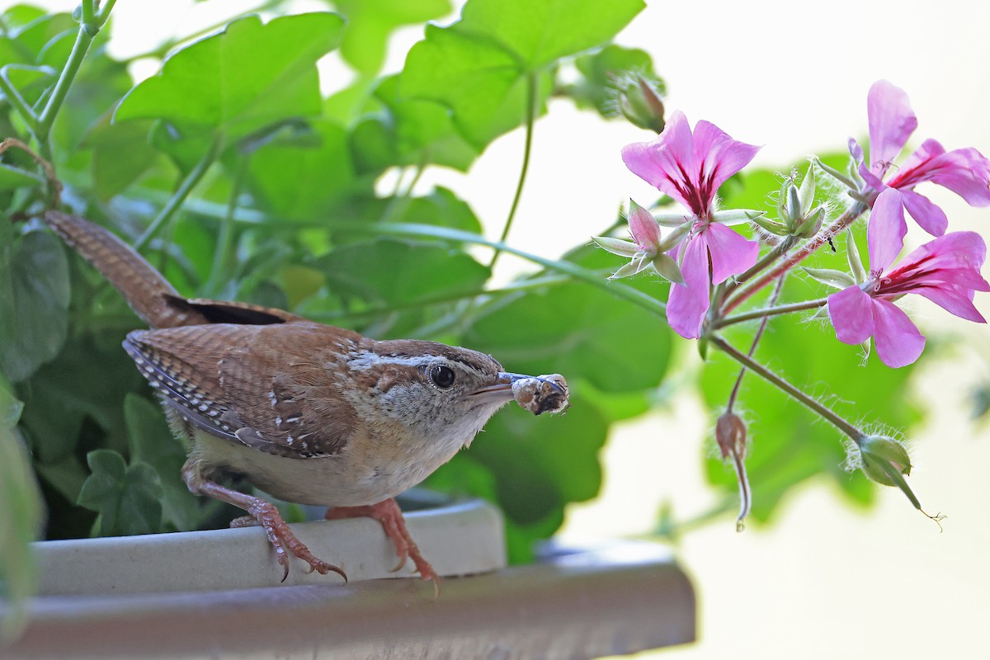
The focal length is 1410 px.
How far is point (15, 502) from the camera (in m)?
0.211
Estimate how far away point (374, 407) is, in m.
0.339
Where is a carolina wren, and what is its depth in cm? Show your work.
Pixel: (303, 401)
Endpoints: (45, 219), (560, 408)
Span in the image = sqrt((560 - 45)^2 + (408 - 219)^2) = 549 px
True span: about 13.1 cm
Depth = focal length * true span / span in the image = 1410 * 13.1 / 549 = 33.6 cm
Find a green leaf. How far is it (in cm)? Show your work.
Pixel: (239, 76)
Endpoints: (115, 120), (338, 40)
Span in the image = sqrt((338 - 115)^2 + (120 - 40)^2) = 237 px
True span: about 5.9 cm
Depth = focal length * true span / span in the image = 1410 * 5.9 / 237 = 35.1 cm
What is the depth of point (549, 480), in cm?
42.9
